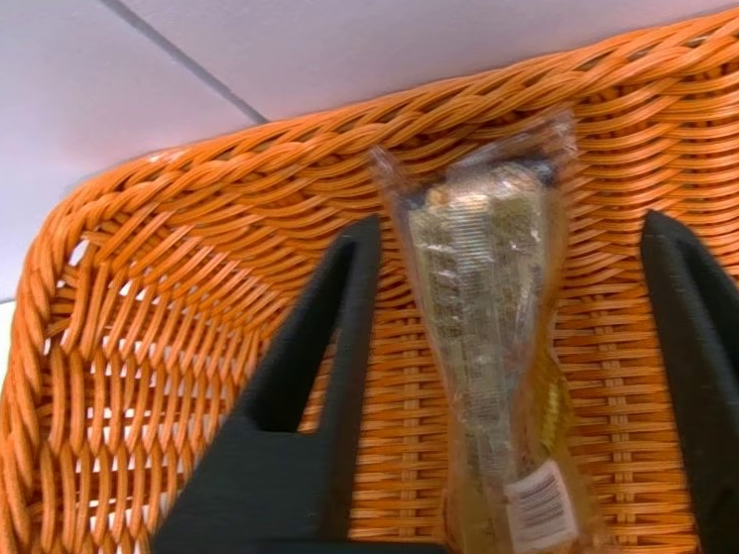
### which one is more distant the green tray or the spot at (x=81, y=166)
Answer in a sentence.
I can't tell, because I don't see any green tray.

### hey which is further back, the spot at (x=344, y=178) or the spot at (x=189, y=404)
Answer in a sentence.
Of the spot at (x=344, y=178) and the spot at (x=189, y=404), the one sitting further away is the spot at (x=189, y=404).

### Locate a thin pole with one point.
I can't answer that: there isn't a thin pole in the photo.

